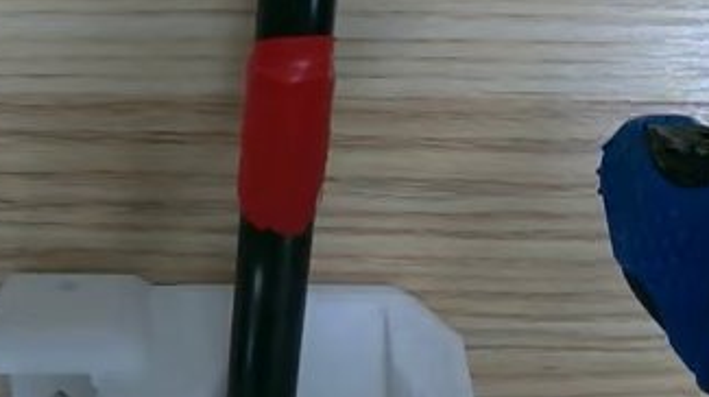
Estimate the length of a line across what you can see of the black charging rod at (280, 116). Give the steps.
Real size ≈ 1.2 cm
Edges: (244, 113), (327, 120)
Apparent size = sqrt((327 - 244)^2 + (120 - 113)^2) = 83 px
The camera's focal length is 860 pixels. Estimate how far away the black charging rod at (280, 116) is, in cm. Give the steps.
Depth = focal length * real size / apparent size = 860 * 1.2 / 83 = 12.4 cm
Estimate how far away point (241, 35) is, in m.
0.154
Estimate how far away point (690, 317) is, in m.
0.095
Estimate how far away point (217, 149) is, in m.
0.161
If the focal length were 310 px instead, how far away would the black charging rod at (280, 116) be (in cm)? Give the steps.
Depth = focal length * real size / apparent size = 310 * 1.2 / 83 = 4.5 cm
